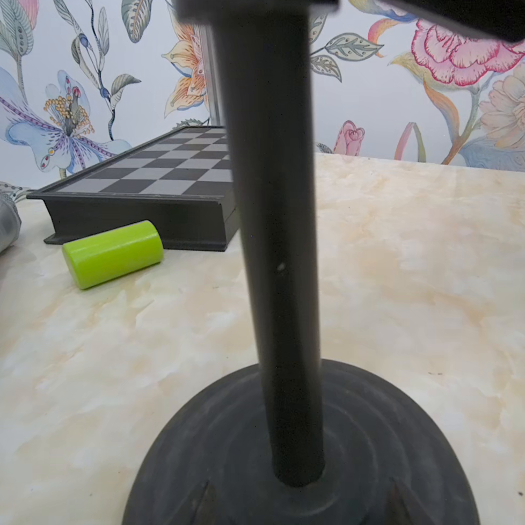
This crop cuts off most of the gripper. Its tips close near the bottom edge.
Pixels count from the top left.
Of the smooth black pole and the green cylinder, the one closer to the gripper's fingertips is the smooth black pole.
